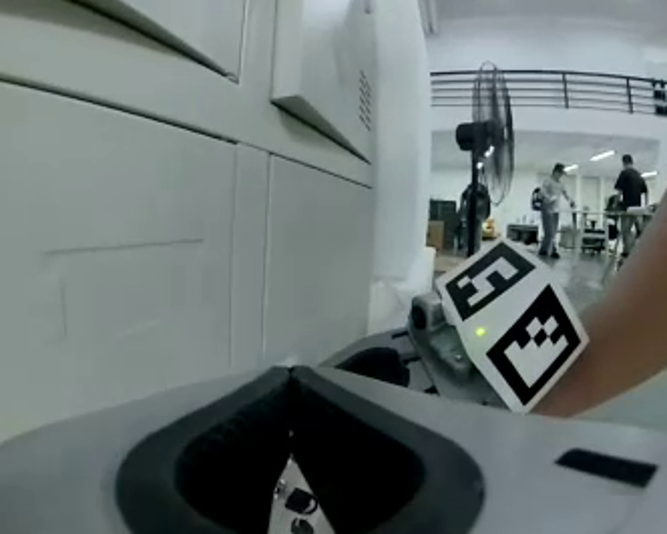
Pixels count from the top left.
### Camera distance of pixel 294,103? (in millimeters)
161

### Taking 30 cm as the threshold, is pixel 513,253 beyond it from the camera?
no

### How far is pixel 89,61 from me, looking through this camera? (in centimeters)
5.9

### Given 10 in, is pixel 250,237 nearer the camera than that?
yes

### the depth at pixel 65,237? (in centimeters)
6.7

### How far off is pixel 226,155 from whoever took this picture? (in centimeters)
12.7

